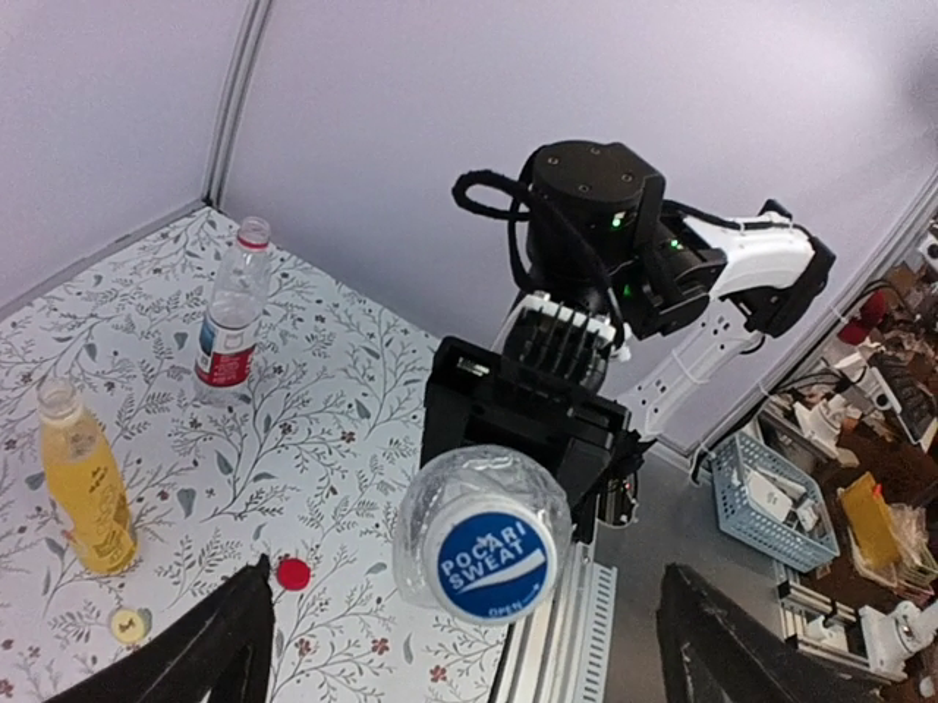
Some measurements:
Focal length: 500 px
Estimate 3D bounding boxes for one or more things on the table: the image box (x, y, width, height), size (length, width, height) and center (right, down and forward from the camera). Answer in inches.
yellow drink bottle: [38, 378, 98, 196], [2.0, 2.0, 8.3], [-10.9, 4.5, 11.2] in

